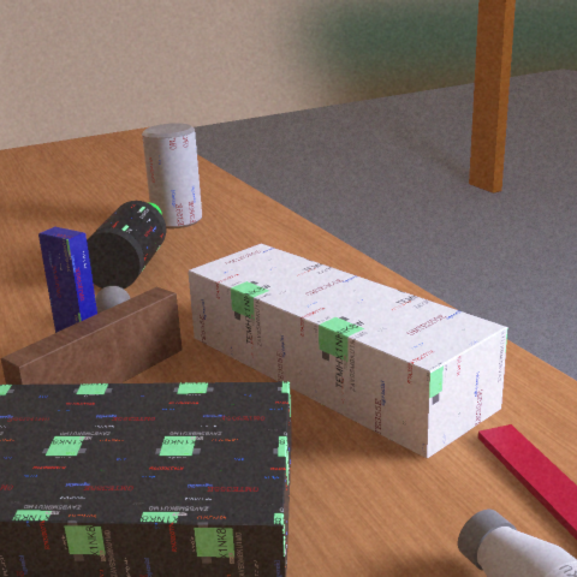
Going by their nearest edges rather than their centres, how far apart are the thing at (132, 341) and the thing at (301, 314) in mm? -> 21
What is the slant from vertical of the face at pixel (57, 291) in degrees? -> 0
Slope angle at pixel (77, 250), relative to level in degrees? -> 90
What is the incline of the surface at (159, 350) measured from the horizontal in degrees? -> 90
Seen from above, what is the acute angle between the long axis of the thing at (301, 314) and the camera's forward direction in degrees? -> 43
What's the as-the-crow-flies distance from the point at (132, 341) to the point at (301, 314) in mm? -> 148
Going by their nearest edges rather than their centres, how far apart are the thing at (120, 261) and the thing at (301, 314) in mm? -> 127
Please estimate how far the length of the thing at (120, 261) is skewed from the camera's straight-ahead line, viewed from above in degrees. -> 8
